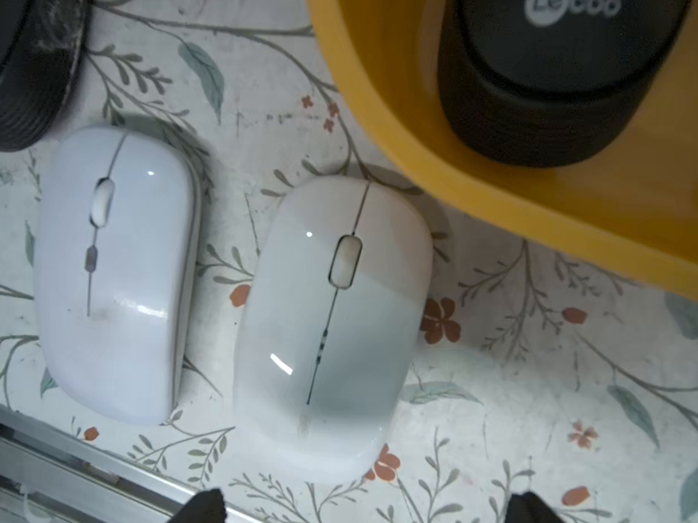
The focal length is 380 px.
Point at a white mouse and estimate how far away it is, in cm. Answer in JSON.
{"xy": [119, 214], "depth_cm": 13.2}
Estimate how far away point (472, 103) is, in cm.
10.4
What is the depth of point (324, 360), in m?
0.125
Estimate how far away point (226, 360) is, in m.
0.165
